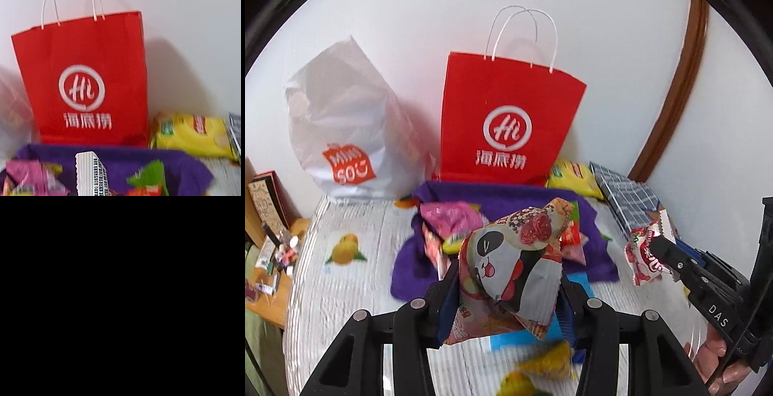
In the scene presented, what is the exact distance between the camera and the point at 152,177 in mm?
310

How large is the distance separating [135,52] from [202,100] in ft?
0.819

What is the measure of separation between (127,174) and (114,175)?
0.024 meters

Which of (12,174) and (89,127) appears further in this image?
(89,127)

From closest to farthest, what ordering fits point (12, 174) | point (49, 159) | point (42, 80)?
1. point (12, 174)
2. point (42, 80)
3. point (49, 159)

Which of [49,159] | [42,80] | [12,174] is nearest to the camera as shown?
[12,174]

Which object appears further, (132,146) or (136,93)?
(132,146)

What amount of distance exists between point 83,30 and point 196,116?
0.297 m

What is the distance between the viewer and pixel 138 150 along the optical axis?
0.398m

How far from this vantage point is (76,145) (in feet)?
1.382

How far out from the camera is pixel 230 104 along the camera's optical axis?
19.53 inches

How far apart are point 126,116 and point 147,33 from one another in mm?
193

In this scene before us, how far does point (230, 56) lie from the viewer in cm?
45.6

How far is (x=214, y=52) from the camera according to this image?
458mm

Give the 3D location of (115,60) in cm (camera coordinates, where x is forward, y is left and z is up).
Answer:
(34.6, 0.7, 5.9)

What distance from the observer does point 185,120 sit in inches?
17.73

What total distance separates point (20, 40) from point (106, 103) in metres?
0.189

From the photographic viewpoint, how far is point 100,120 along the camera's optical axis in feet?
1.306

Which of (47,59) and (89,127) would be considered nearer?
(47,59)

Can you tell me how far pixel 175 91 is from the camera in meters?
0.500

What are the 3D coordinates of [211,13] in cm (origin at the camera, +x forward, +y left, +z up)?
(42.5, -19.8, 19.1)

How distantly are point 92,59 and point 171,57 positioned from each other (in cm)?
19.9

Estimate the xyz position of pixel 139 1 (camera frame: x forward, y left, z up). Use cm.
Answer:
(43.1, -4.3, 20.6)
